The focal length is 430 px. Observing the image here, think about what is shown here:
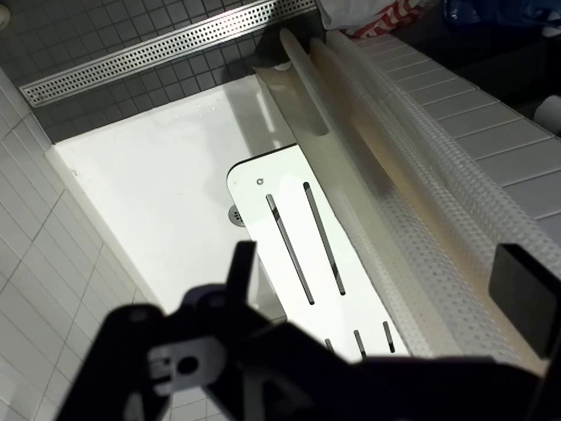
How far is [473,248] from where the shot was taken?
1.510ft

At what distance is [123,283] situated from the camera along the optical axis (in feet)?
5.442

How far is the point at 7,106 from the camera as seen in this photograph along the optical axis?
1.333m

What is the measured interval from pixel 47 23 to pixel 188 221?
2.640 ft

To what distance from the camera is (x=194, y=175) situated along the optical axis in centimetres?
161.7

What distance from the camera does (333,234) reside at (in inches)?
44.67

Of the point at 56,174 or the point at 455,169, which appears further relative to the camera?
the point at 56,174

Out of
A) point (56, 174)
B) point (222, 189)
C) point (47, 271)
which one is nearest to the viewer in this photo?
point (47, 271)

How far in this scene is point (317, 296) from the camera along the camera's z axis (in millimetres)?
1252

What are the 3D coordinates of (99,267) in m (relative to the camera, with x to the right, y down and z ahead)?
(-0.635, 0.201, 1.534)

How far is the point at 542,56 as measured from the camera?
41.09 inches

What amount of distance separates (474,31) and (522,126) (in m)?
0.851

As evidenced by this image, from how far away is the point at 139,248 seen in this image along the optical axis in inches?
69.33

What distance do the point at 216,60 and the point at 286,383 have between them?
4.723 feet

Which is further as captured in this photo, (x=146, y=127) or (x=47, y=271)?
(x=146, y=127)

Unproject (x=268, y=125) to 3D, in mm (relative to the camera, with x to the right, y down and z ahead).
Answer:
(-42, -305, 1537)

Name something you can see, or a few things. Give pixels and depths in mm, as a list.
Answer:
- curtain (423,233): 478 mm

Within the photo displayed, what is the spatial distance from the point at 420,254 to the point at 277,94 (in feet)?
2.518
